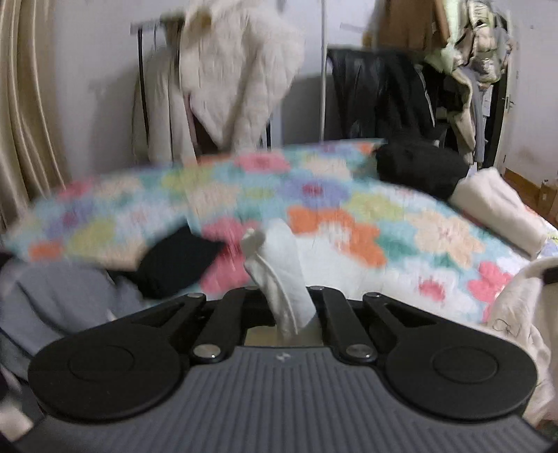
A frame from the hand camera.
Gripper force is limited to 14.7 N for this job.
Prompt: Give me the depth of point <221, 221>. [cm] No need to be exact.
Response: about 46 cm

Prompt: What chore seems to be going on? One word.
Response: Laundry

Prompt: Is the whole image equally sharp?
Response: No, some areas, such as the left side, look blurry.

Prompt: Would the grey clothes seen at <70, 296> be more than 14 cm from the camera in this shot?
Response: yes

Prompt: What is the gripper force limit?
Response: The gripper force limit is 14.7 N.

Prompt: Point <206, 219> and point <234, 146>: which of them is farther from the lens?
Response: point <234, 146>

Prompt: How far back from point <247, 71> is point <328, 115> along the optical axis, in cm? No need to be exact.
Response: about 32 cm

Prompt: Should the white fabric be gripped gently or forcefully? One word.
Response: Gently

